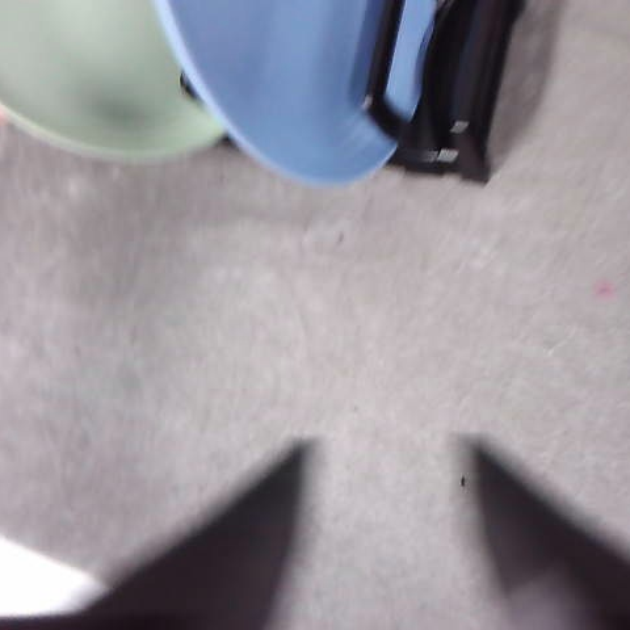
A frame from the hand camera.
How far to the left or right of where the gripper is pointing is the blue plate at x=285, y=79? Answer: Around 1.8 inches to the left.
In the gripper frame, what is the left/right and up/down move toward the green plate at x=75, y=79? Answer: 7.0 inches to the left and 2.9 inches up should do it.
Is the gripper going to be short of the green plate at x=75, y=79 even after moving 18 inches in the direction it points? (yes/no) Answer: no
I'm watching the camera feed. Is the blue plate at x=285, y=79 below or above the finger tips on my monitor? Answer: In the image, the blue plate at x=285, y=79 is above the finger tips.
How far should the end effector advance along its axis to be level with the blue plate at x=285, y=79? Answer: That'd be 7.2 inches.
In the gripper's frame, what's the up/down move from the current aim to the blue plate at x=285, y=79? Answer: Should be 2.9 inches up.
